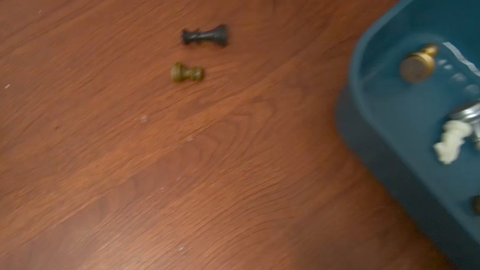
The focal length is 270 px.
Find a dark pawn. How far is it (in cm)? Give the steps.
Pixel: (218, 35)
Opposite edges: (182, 35), (227, 35)
Size in pixels = 227 − 182 = 45 px
True size ≈ 4.4 cm
Distance from the camera = focal length × true size / size in pixels = 270 × 4.4 / 45 = 26.4 cm
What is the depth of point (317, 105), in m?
0.251
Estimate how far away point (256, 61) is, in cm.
26.2
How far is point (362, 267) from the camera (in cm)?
21.6
